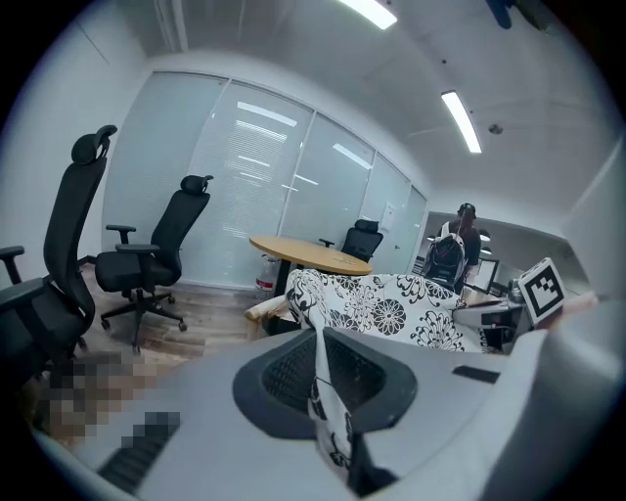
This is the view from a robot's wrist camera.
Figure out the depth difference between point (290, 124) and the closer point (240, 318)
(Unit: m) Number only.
0.21
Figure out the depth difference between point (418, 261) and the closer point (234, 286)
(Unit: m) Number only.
1.51
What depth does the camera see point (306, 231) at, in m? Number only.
1.79
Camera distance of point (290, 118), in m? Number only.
1.34
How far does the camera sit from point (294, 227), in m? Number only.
1.71
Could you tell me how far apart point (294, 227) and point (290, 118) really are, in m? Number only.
1.30
